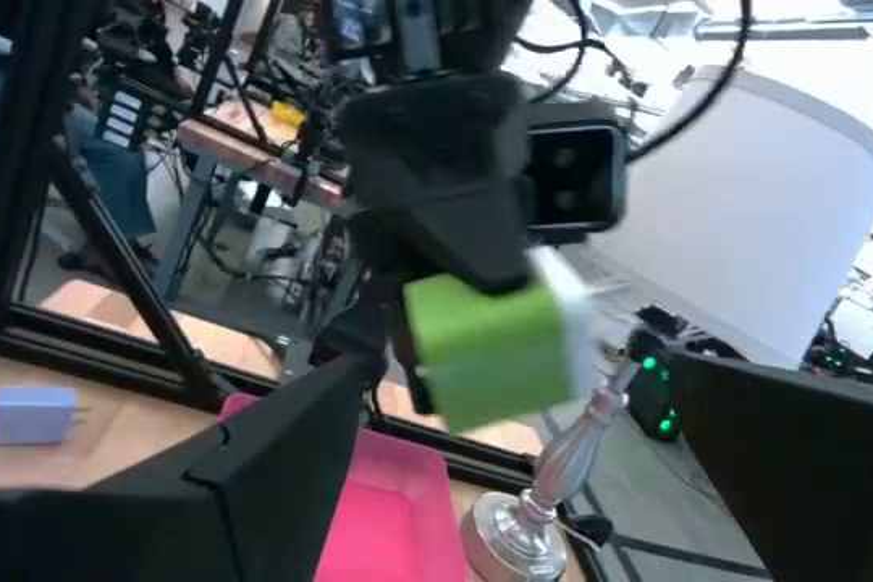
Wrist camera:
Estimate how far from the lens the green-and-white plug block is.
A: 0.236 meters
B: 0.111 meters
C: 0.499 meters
B
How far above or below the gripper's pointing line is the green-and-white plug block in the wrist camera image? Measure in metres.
0.005 meters up.
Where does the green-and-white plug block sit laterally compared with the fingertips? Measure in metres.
0.004 meters to the left.
